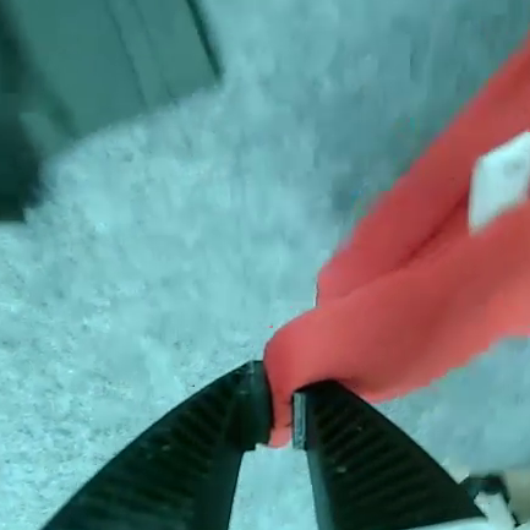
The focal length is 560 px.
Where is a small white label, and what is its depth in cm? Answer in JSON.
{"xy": [507, 180], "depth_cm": 13.6}
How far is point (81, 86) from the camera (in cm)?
13.4
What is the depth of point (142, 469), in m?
0.09
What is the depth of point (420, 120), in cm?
14.9
